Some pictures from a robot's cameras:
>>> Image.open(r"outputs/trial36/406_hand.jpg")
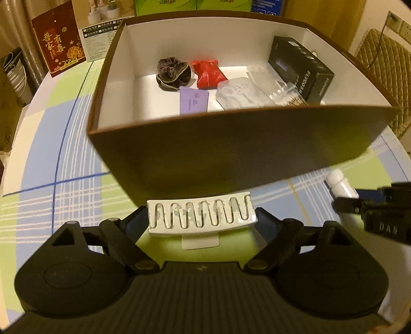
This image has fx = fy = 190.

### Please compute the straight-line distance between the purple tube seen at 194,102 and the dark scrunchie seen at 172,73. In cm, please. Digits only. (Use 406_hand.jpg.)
6.9

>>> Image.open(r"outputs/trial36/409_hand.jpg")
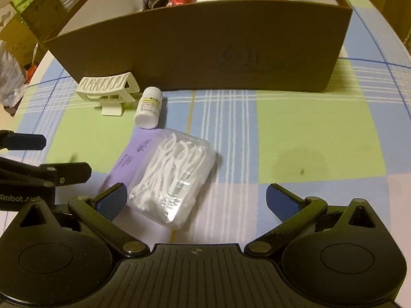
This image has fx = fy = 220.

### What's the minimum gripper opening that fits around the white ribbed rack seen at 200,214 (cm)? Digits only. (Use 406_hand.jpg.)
2.7

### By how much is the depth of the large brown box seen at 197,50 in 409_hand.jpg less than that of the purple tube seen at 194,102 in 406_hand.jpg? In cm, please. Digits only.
3.7

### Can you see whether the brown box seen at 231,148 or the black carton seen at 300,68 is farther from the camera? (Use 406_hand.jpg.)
black carton

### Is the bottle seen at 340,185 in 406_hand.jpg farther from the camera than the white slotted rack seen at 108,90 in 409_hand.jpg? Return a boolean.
False

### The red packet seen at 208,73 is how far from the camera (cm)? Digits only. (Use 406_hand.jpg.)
27.7

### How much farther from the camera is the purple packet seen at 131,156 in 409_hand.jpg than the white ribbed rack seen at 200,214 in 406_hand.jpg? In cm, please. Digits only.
7.8

